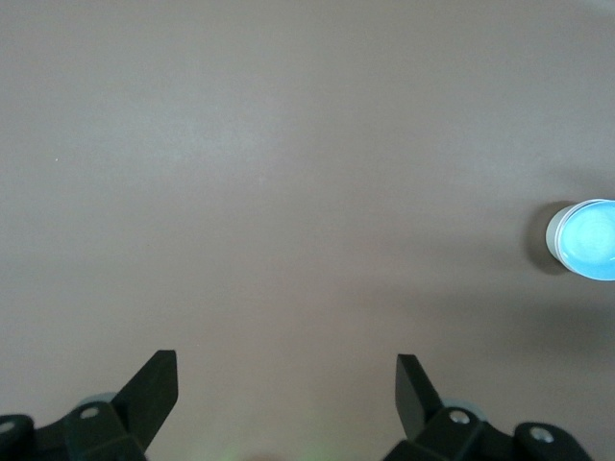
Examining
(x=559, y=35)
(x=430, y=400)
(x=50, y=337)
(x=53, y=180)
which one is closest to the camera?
(x=430, y=400)

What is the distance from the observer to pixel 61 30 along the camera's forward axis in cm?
59.2

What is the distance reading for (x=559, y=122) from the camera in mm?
588

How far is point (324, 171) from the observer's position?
61.0 centimetres

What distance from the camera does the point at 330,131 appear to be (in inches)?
23.67

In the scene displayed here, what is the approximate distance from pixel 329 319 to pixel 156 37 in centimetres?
54.1

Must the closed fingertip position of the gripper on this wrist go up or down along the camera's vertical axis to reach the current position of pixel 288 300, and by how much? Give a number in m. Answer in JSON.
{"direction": "down", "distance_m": 0.051}

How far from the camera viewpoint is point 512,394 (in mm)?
652

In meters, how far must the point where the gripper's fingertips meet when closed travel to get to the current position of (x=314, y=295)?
0.478

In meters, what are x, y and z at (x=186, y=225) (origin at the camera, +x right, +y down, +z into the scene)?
(-0.209, -0.016, 0.630)

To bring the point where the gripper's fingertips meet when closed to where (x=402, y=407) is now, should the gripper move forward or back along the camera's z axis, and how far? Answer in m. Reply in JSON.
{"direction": "back", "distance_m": 0.025}

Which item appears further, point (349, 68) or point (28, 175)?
point (28, 175)

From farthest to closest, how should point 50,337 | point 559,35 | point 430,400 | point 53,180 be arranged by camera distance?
1. point 50,337
2. point 53,180
3. point 559,35
4. point 430,400

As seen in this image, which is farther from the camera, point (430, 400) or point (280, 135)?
point (280, 135)

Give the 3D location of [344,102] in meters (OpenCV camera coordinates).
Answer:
(0.054, -0.212, 0.594)

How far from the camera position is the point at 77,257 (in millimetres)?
645

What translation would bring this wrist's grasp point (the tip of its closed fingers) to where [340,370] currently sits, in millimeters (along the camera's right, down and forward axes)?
(64, 178, 494)

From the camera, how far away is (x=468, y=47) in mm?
576

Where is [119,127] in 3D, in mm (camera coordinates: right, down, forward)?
(-315, -178, 611)

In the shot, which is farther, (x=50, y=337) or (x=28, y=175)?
(x=50, y=337)

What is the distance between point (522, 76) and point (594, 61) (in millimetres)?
109

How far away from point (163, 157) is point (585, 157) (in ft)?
2.252

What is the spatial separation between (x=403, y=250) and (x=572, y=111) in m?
0.343

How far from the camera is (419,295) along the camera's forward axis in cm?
63.4

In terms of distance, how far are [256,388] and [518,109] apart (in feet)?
2.122

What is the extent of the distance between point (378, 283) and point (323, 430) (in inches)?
11.50

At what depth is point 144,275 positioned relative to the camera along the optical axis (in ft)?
2.117
